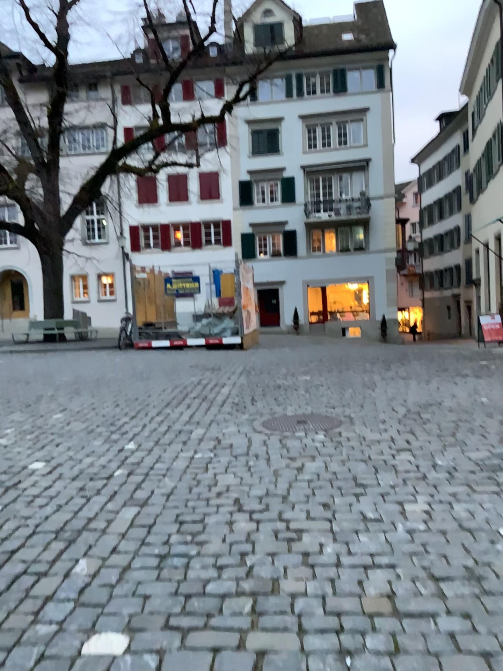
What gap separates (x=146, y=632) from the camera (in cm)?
216

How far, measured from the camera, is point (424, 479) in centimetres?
374

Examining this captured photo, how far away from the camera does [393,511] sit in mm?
3262

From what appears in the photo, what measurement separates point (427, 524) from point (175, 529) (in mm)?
1386

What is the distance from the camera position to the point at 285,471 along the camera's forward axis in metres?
4.04

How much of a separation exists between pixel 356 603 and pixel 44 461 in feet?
9.68

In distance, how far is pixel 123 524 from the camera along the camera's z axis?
126 inches

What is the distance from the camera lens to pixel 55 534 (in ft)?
10.2

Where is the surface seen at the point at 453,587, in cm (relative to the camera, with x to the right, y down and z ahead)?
(88, 113, 244)

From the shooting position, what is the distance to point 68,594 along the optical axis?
8.13 ft

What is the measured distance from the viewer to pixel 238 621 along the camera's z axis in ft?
7.25

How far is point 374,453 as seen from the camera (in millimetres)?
4367

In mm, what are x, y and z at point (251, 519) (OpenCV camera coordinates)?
(7, 1099, 3230)

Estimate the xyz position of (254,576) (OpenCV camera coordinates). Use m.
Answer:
(0.02, 1.14, 2.58)

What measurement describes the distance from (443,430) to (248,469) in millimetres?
1859
